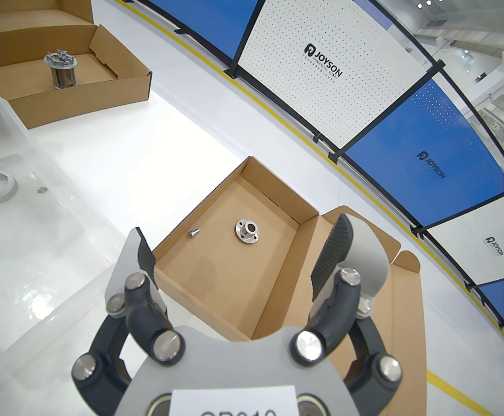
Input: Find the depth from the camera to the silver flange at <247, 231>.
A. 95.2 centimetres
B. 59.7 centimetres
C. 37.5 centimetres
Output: C. 37.5 centimetres
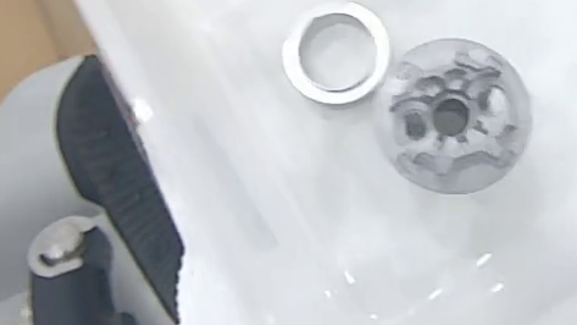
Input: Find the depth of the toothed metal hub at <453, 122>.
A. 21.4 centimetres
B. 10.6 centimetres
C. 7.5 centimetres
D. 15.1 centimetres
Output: A. 21.4 centimetres
